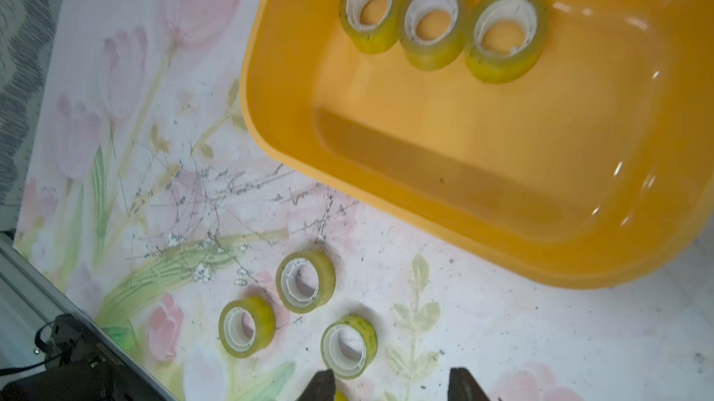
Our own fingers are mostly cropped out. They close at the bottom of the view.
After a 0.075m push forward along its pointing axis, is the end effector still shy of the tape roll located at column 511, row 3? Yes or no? yes
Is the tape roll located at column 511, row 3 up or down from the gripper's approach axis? up
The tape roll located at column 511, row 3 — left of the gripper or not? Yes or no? no
